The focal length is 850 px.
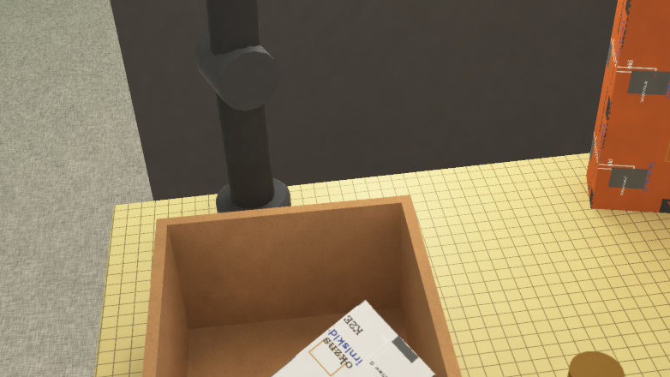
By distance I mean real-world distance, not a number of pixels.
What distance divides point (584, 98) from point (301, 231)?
723 mm

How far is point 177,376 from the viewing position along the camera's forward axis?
2.091 ft

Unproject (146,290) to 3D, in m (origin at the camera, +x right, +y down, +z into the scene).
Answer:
(-0.171, 0.092, 0.775)

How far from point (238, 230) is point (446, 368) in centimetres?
21.3

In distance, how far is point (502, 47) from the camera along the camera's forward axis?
1187 mm

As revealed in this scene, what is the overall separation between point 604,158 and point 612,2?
1.462 feet

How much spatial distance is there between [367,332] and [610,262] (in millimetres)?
337

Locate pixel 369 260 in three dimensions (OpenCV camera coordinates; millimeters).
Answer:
(29, 59, 704)

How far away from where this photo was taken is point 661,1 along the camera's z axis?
2.302 ft

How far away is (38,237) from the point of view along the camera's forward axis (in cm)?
229.9

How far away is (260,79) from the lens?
2.358 ft

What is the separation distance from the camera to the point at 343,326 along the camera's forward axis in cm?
53.6

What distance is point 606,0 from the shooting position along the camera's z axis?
116.3cm

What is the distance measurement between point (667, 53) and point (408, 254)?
292mm

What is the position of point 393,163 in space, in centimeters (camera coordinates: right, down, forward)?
(8.8, -3.8, 128.4)

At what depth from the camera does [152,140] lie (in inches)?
47.40

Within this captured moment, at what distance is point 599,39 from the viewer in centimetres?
120.0
